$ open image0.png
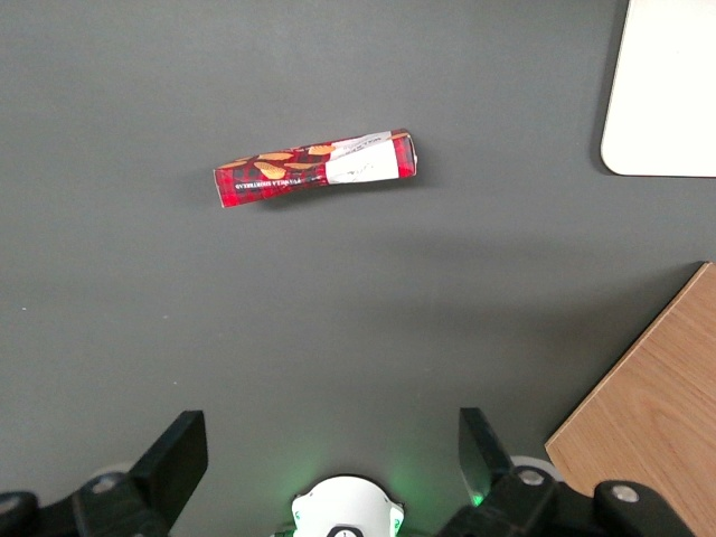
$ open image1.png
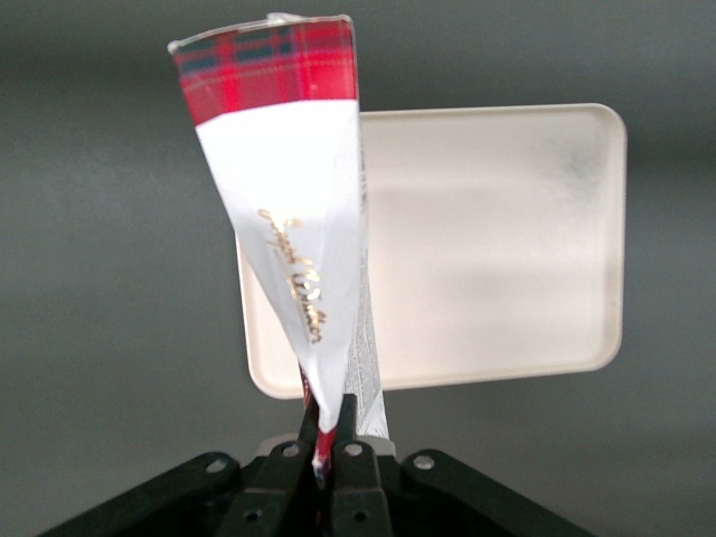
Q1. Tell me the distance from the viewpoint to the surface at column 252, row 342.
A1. Around 0.430 m

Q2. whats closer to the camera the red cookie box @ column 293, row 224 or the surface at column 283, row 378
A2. The red cookie box @ column 293, row 224

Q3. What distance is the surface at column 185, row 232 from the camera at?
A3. Around 0.413 m

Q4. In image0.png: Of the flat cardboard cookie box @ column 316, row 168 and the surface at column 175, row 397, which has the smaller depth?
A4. The flat cardboard cookie box @ column 316, row 168

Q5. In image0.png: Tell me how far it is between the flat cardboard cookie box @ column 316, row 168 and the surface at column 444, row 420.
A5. Around 0.439 m

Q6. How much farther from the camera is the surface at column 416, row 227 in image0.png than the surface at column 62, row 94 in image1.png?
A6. 0.183 m

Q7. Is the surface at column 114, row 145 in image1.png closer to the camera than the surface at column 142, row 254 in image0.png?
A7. Yes

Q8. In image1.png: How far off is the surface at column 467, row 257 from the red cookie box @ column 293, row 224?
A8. Around 0.339 m

